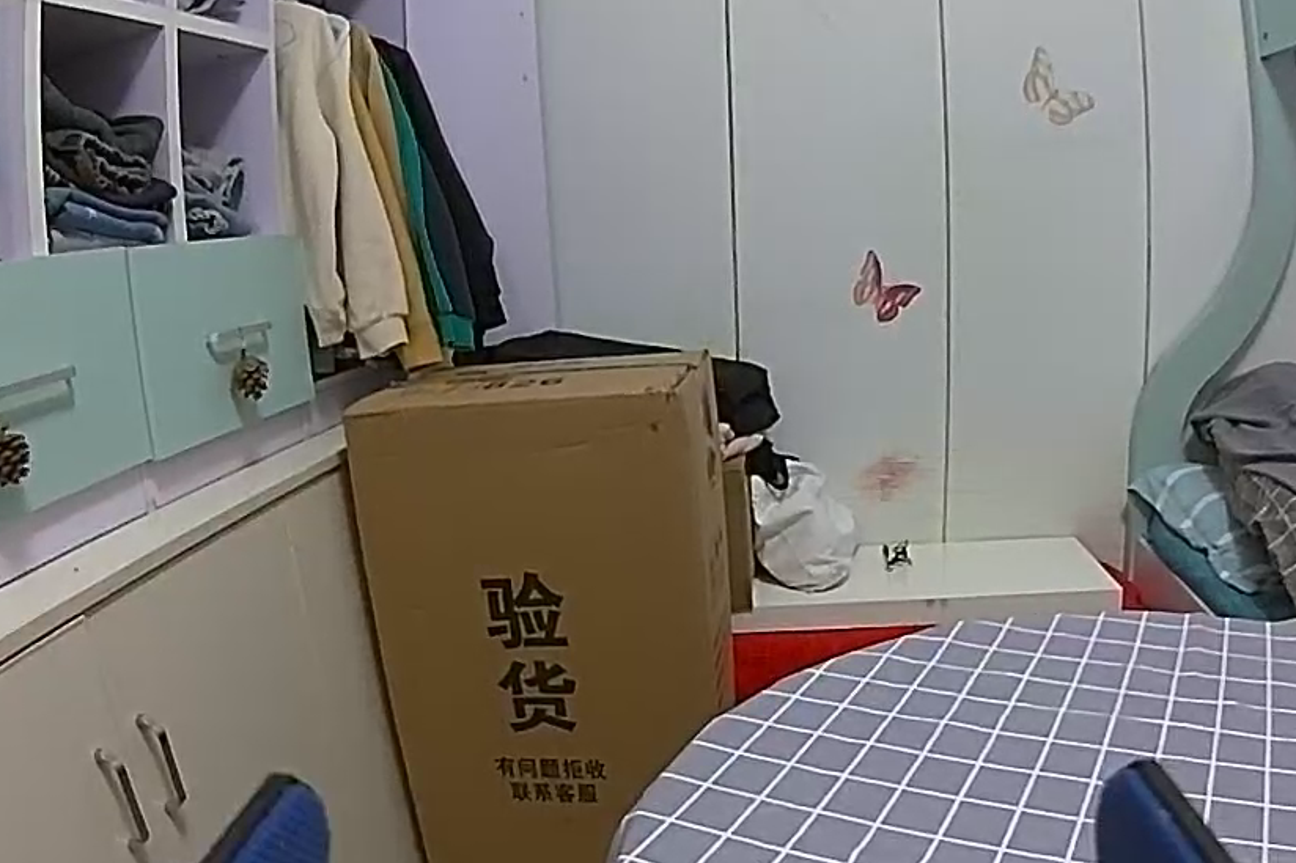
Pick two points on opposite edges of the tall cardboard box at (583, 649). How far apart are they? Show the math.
True size ≈ 46.3 cm
Edges: (386, 672), (727, 634)
Size in pixels = √((727 − 386)² + (672 − 634)²) = 343 px
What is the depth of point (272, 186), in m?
1.206
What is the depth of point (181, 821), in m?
0.816
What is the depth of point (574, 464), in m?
1.143
